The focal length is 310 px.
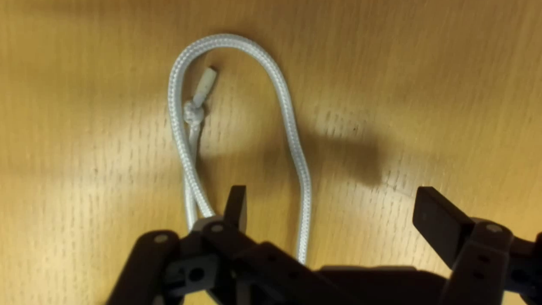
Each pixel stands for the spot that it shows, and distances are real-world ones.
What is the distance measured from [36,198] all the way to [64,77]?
0.071m

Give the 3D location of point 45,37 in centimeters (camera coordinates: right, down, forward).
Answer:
(-11.1, -5.7, 15.6)

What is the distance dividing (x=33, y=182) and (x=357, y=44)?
19.1 cm

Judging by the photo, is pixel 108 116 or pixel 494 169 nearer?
pixel 108 116

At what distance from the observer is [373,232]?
7.64 inches

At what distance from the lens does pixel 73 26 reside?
0.156 metres

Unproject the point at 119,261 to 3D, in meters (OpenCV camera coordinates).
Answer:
(-0.091, 0.065, 0.189)

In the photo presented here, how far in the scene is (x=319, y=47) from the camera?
0.541 feet

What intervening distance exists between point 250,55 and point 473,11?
119 mm

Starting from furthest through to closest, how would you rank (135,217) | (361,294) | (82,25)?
(135,217) → (82,25) → (361,294)

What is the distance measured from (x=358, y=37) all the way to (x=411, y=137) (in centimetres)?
6.4

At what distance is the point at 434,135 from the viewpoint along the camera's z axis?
0.180m

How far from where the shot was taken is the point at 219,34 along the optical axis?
0.160m

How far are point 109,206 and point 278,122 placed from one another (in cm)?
10.8

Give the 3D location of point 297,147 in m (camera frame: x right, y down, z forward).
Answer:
(0.015, -0.003, 0.173)

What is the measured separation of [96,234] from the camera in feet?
0.603

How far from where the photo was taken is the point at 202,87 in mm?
160

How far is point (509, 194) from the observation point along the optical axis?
0.631 ft

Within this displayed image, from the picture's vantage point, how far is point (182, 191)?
180 mm

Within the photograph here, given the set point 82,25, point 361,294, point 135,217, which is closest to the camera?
point 361,294

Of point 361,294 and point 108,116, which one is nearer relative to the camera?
point 361,294

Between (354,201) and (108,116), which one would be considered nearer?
(108,116)

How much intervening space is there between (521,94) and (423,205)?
0.307 ft
